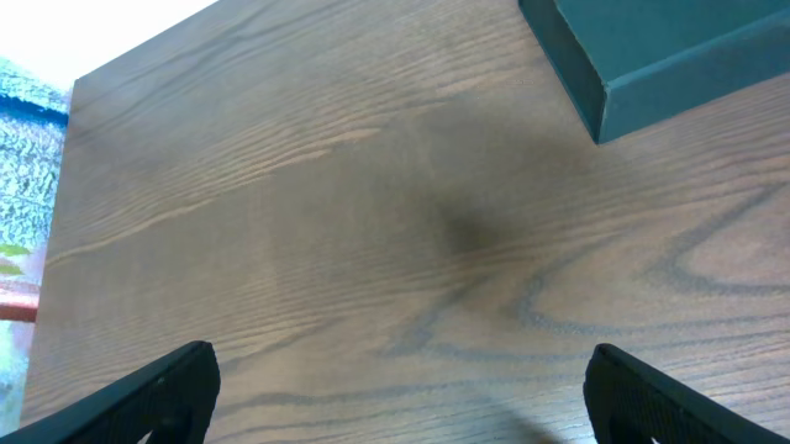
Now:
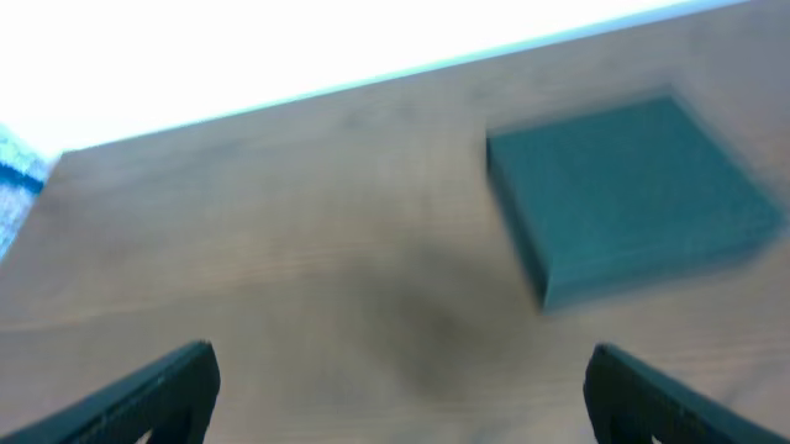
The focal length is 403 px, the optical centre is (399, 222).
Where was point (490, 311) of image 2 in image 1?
[537, 154]
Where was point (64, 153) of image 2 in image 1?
[77, 80]
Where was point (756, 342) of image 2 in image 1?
out of view
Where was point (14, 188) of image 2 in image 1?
[41, 122]
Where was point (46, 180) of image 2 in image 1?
[68, 111]
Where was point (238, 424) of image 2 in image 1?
[297, 301]
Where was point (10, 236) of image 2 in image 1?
[55, 170]
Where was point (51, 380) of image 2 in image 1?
[127, 286]
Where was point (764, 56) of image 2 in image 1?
out of view
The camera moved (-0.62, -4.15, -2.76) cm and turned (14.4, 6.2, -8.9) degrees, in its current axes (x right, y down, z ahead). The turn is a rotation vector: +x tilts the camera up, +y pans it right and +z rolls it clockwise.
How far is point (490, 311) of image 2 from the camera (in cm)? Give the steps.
In image 1: (537, 154)
Lens distortion: small
Corrected for the turn = (537, 154) rotated by (-14.4, -6.2, 8.9) degrees = (490, 274)
Shift in y = 274 − 311 = -37 px
Pixels from centre = 274 − 222 = 52 px
Depth = (focal length × move down − pixels from centre × move ahead) ÷ shift = (403 × (-4.15) − 52 × (-2.76)) ÷ (-37) = (-1672.45 − (-143.52)) ÷ (-37) = -1528.93 ÷ (-37) = 41.3 cm
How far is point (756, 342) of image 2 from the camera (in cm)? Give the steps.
In image 1: out of view, so can't triangulate
Depth ≈ 34.9 cm
